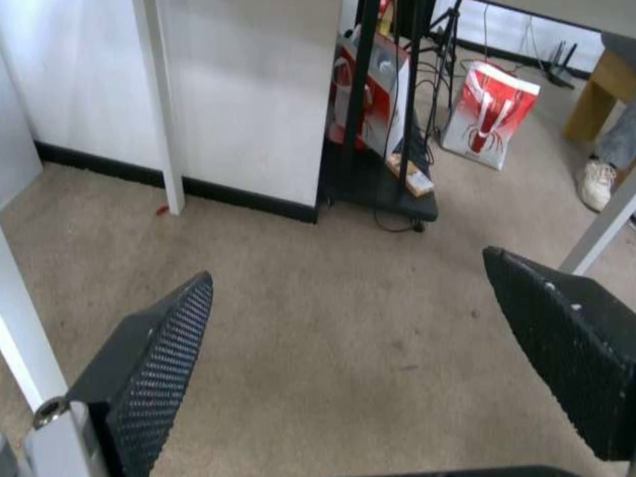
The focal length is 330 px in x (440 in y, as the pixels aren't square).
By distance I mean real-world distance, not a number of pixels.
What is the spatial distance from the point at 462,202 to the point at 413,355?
0.651 meters

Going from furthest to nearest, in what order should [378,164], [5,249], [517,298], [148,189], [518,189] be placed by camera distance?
[518,189] > [378,164] > [148,189] > [5,249] > [517,298]

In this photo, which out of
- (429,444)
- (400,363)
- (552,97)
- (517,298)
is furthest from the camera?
(552,97)

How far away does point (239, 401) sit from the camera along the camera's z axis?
687 mm

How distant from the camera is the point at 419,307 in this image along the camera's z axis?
926 mm

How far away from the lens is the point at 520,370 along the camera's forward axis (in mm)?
851

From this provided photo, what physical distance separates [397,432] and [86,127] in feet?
3.472

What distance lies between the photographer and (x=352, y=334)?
0.835 meters

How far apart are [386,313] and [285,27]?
60.4cm

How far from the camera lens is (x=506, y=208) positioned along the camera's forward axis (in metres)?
1.319

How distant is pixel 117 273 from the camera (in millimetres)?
832

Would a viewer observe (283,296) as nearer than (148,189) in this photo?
Yes

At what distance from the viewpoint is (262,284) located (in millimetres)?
885

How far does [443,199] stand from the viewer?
1273 millimetres

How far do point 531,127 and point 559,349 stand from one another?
2.200 metres

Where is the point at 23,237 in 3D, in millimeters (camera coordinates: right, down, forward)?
(-768, -1, 851)

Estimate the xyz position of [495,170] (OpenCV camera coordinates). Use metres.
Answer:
(0.813, -0.232, 1.490)

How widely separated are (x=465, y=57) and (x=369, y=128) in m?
1.905

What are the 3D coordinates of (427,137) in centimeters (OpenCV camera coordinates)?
(48.6, -33.3, 144.6)

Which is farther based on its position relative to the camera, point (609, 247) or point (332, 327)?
point (609, 247)

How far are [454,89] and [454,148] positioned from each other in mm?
666

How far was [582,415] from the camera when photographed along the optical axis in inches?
3.07

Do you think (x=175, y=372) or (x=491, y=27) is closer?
(x=175, y=372)
